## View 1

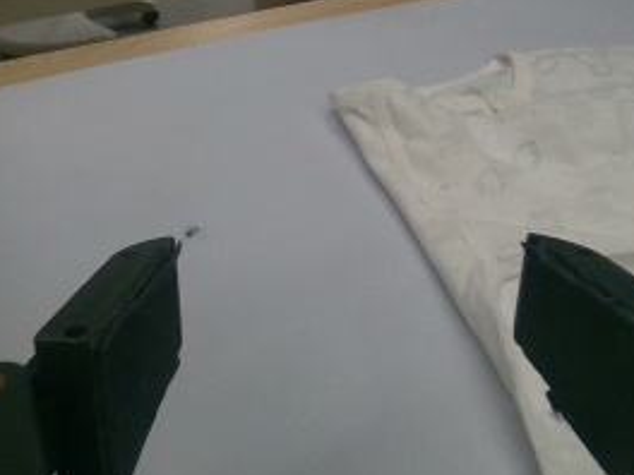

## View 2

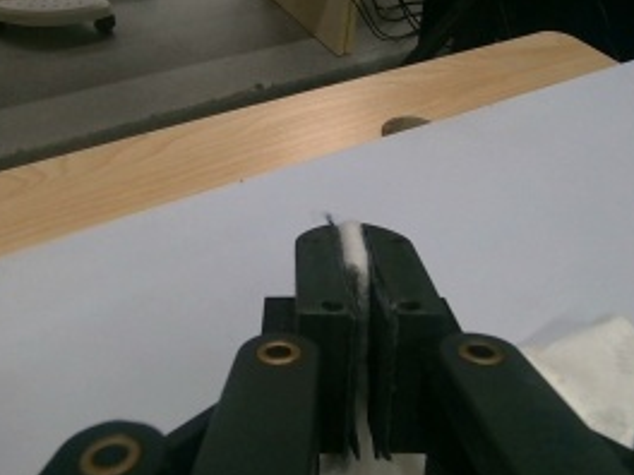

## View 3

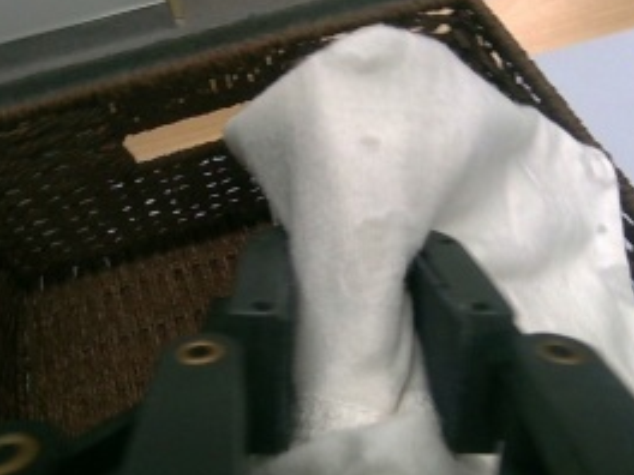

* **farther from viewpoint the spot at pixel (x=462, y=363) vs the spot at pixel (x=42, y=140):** The spot at pixel (x=42, y=140).
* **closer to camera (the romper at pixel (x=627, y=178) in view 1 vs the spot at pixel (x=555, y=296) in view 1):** The spot at pixel (x=555, y=296) in view 1.
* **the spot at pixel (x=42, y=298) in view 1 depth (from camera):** 19.0 centimeters.
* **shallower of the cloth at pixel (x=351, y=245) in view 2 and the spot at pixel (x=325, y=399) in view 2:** The spot at pixel (x=325, y=399) in view 2.
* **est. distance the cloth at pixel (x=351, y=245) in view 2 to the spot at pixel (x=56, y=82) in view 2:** 156.6 centimeters.
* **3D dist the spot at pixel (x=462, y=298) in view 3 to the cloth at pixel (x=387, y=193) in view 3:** 2.5 centimeters.
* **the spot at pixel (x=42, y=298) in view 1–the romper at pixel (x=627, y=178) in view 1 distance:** 25.7 centimeters.
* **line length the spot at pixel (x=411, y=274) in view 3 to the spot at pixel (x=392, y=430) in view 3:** 2.8 centimeters.
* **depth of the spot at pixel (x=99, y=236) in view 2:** 27.5 centimeters.
